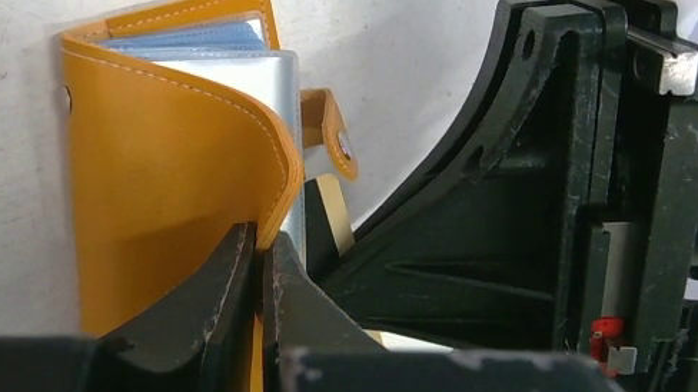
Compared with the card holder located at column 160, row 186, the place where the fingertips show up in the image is lower.
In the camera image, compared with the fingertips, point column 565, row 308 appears lower.
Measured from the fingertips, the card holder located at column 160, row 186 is 3.0 centimeters away.
